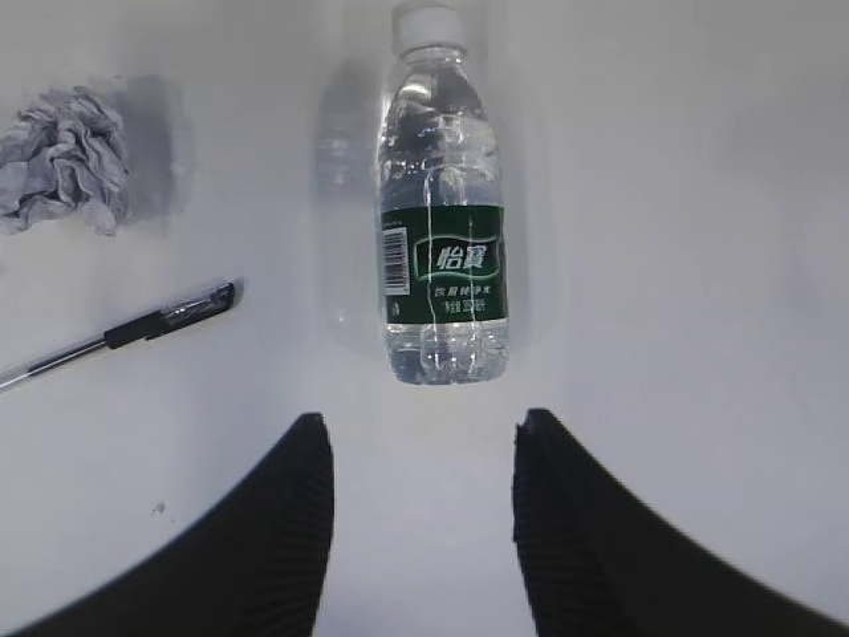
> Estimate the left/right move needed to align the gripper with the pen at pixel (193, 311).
left by 115mm
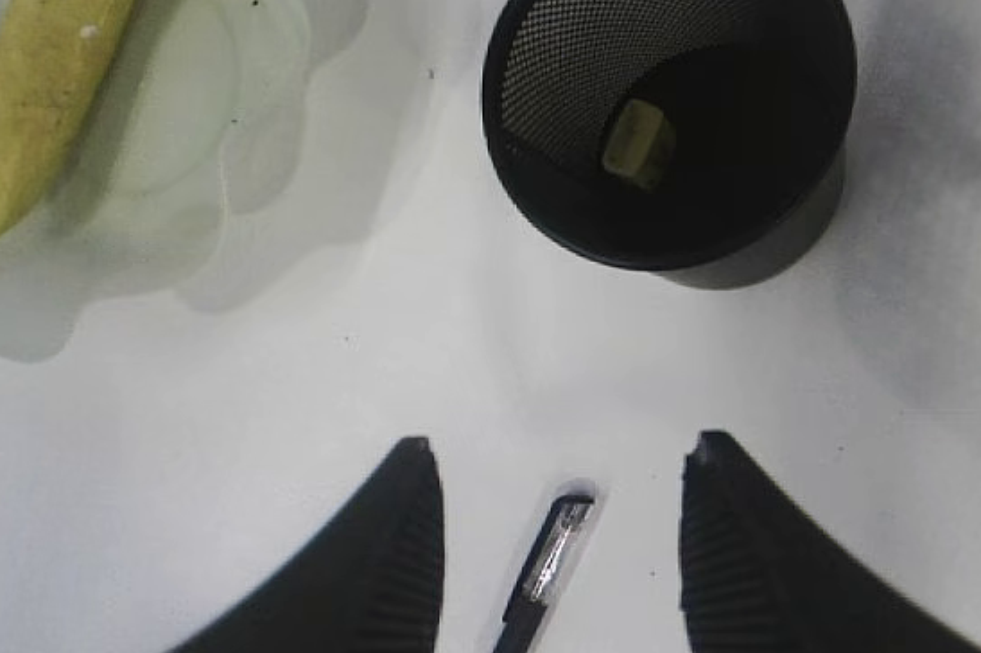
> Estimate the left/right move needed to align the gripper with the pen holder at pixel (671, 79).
right by 41mm
